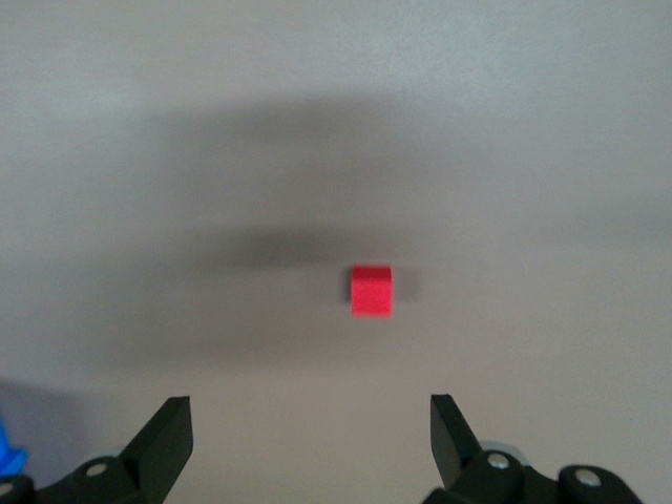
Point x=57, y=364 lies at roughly 0.463 m from the camera.
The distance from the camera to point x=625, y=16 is 0.291 m.
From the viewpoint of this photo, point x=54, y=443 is 0.511 m away.
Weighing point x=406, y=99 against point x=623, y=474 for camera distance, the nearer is point x=406, y=99.
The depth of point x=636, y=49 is 0.298 m.
